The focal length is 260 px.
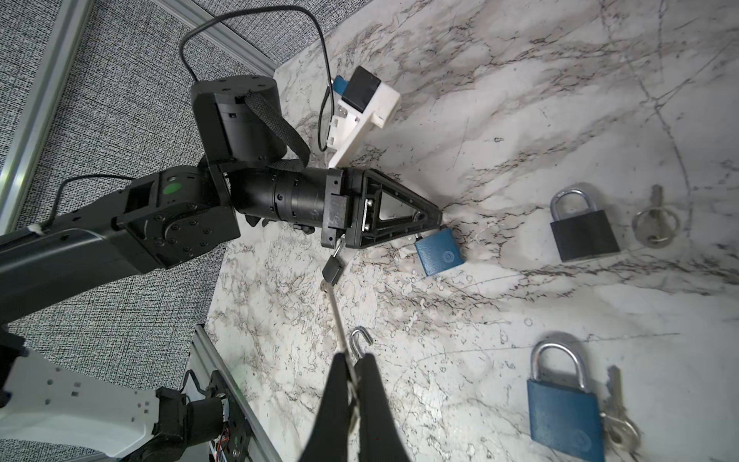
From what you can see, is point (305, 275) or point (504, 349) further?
point (305, 275)

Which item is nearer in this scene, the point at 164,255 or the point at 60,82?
the point at 164,255

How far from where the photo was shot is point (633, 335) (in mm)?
160

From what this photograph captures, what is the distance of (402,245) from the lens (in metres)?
0.297

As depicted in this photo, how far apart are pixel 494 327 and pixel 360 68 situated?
0.235m

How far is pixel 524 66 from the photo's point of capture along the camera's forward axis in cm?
24.6

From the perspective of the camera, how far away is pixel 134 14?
1.953 ft

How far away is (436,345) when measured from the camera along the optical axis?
245 millimetres

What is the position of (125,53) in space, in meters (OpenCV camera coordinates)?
(-0.535, -0.361, 0.592)

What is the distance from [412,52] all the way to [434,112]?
4.42 inches

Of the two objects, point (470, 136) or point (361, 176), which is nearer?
point (361, 176)

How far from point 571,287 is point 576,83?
15.6 centimetres

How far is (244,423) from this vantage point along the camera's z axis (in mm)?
427

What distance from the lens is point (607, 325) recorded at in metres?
0.169

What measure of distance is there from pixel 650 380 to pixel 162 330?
89.2 centimetres

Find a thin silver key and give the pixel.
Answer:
[340,330]

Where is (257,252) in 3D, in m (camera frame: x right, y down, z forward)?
(-0.221, 0.063, 0.563)

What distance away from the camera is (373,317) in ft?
0.997
